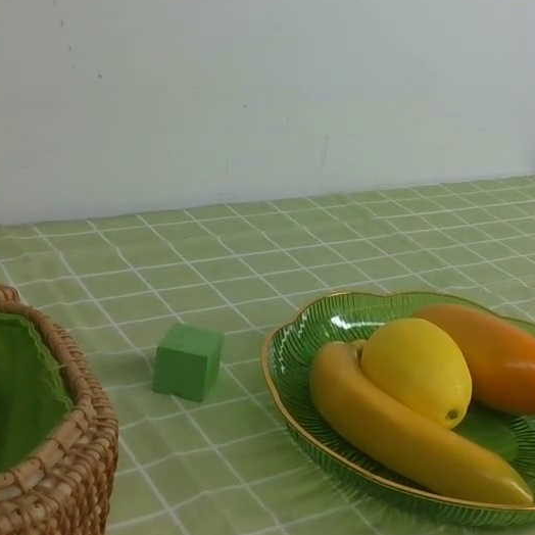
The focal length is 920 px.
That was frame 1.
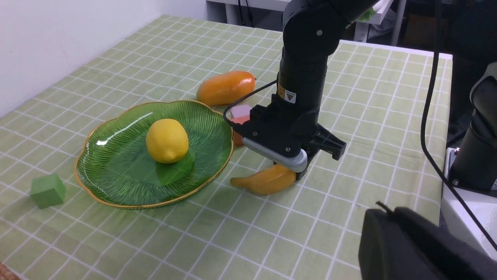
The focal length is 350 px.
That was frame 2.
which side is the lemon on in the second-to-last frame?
right
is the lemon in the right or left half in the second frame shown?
left
